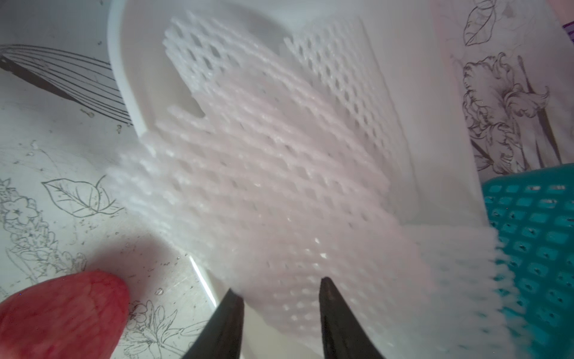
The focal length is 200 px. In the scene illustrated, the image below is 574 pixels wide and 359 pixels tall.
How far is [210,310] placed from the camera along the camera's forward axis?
0.17m

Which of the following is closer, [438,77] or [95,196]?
[438,77]

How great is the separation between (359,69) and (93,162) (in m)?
0.20

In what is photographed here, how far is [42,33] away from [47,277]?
0.541ft

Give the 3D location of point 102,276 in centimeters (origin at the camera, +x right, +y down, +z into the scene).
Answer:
(-12.9, 6.8, 14.6)

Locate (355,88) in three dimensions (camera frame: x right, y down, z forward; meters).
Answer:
(0.048, -0.053, 0.131)

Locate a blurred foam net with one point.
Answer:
(264, 187)

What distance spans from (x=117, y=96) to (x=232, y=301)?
16.0cm

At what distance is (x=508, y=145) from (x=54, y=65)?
389 millimetres

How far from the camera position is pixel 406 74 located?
0.13 meters

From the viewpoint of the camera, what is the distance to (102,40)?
0.15 meters

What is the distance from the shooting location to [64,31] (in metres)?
0.14

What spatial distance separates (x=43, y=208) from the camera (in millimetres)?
149

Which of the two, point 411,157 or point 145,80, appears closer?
point 145,80

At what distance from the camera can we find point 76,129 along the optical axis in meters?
0.15

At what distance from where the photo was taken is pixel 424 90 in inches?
4.89

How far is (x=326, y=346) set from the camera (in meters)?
0.07
